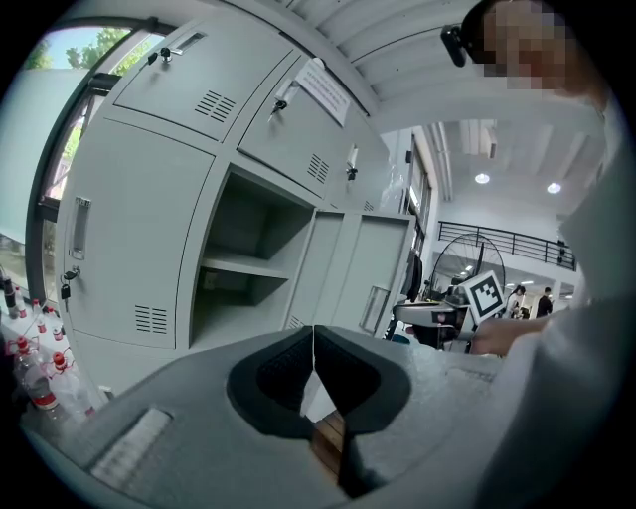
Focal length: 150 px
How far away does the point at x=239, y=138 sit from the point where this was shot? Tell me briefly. The point at x=239, y=138 sits about 24.7 cm away.
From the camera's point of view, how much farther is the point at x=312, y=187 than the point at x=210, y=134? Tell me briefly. Roughly 18.1 cm.
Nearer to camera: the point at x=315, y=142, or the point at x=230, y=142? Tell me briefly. Going with the point at x=230, y=142.
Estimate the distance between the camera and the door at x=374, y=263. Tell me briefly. Estimated at 30.6 cm.
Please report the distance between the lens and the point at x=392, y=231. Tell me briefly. I'd say 29.1 cm.
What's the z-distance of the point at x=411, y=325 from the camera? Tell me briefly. About 25.8 cm.
